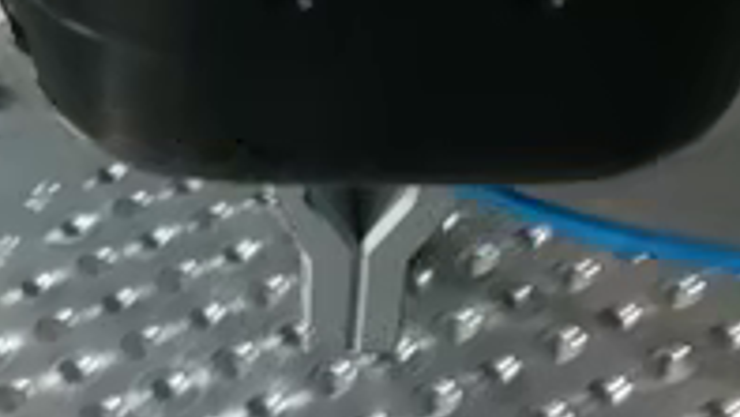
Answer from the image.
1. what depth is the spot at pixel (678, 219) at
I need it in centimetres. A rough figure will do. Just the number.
25
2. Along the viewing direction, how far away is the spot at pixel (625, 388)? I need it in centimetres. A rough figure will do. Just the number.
22
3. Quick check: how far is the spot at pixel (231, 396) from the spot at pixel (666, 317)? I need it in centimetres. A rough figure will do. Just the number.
9
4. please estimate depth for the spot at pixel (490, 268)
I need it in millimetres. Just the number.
242
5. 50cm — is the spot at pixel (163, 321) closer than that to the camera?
yes
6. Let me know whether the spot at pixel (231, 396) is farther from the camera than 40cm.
no
